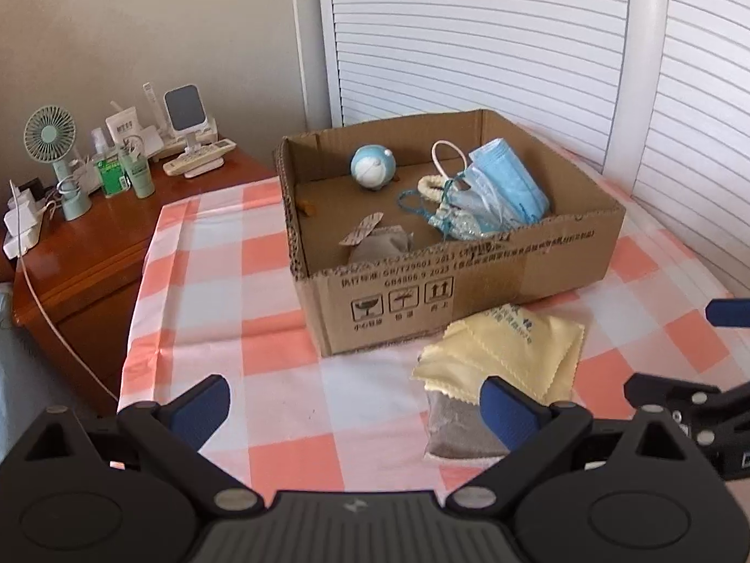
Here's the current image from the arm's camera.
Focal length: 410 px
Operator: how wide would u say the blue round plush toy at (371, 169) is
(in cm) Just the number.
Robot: 4.6
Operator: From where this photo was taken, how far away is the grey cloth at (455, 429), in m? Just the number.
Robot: 0.217
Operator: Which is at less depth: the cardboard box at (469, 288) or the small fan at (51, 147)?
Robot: cardboard box
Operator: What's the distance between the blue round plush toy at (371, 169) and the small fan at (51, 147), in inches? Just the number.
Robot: 22.1
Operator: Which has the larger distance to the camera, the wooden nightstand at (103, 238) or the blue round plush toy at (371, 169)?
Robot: wooden nightstand
